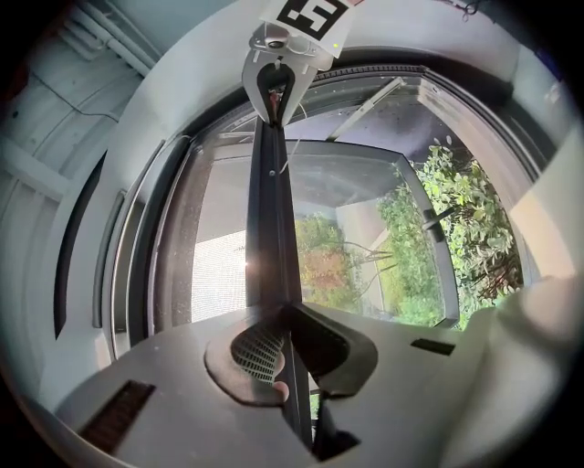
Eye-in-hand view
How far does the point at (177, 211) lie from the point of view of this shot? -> 27.2 cm
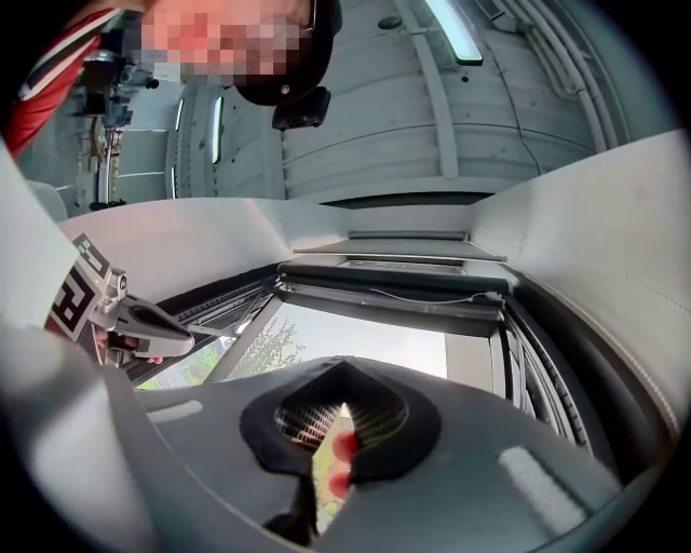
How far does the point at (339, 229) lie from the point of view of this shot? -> 100.1 cm
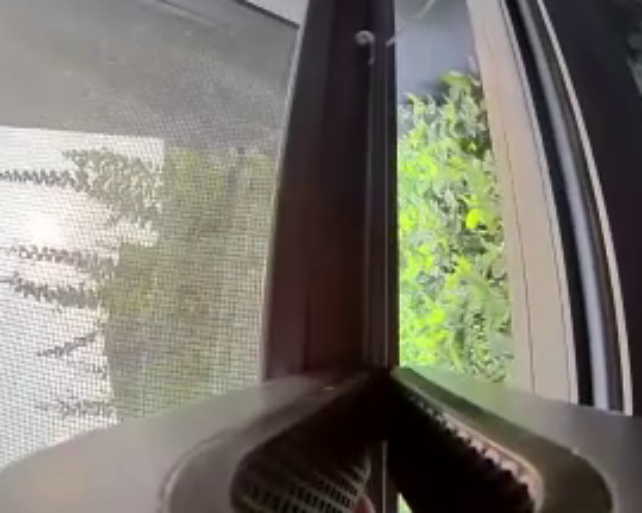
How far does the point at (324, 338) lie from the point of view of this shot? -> 12.2 cm
